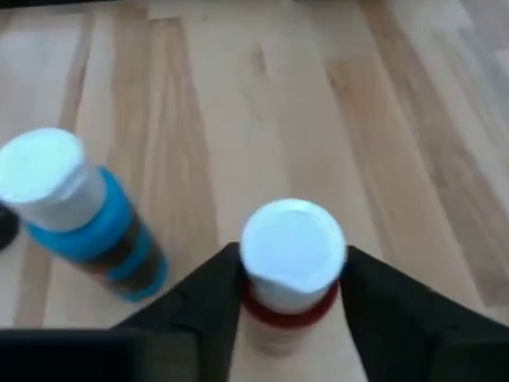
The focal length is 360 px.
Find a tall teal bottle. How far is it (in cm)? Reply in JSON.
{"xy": [64, 192], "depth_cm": 10.3}
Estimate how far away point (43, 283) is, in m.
0.187
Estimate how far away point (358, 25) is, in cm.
28.9
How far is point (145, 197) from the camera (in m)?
0.212
